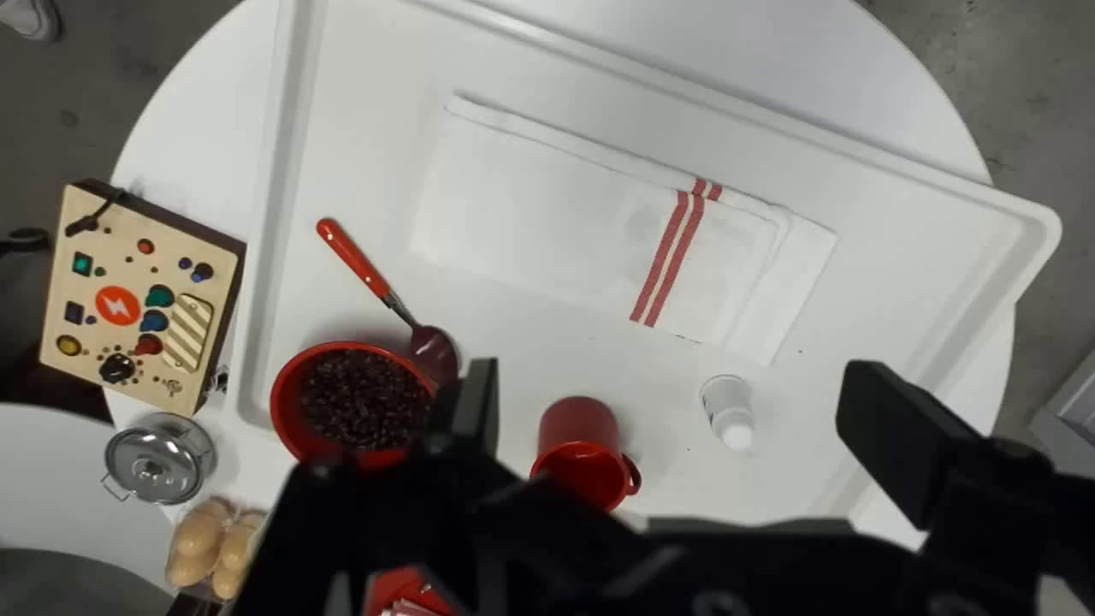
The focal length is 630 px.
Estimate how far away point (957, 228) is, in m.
0.539
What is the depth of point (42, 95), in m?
1.293
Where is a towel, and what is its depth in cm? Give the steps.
Position in the image: (568, 219)
Opposite edges: (427, 174), (809, 292)
Size in the image = sqrt((809 - 427)^2 + (292 - 174)^2) = 400 px
Physical size ≈ 35.5 cm
Depth = focal length * physical size / size in the image = 630 * 35.5 / 400 = 55.9 cm
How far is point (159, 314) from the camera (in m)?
0.576
